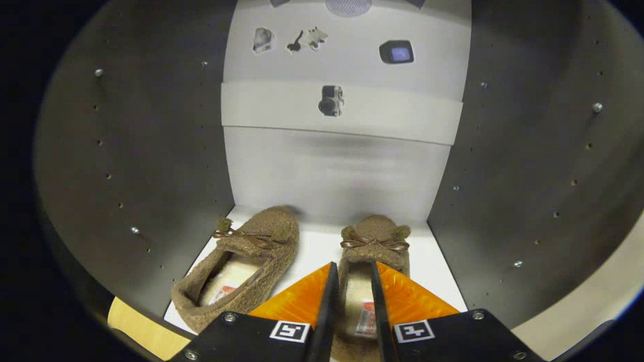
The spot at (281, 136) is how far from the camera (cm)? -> 30.0 cm
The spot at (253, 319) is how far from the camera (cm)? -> 7.1 cm
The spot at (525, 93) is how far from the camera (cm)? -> 12.1 cm
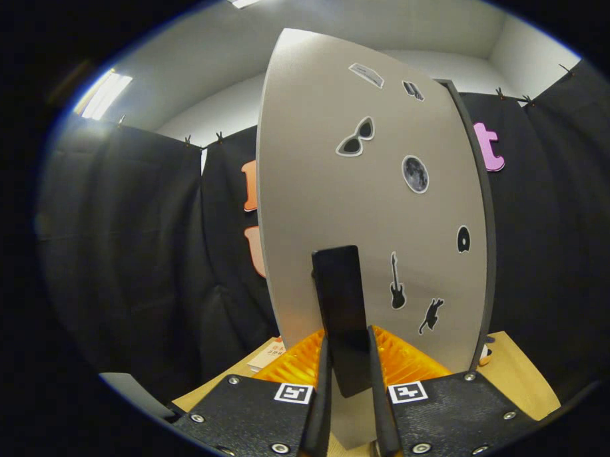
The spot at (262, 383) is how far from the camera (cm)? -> 6.4 cm
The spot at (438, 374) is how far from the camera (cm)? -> 6.0 cm
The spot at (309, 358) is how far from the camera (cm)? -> 9.5 cm
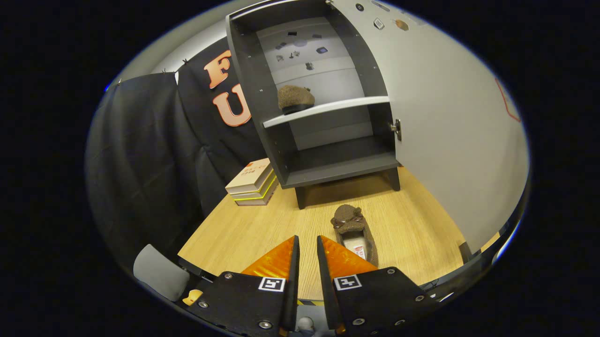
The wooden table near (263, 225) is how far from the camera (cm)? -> 47.3 cm
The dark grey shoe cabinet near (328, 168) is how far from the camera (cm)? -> 44.6 cm
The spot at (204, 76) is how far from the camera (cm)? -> 61.2 cm
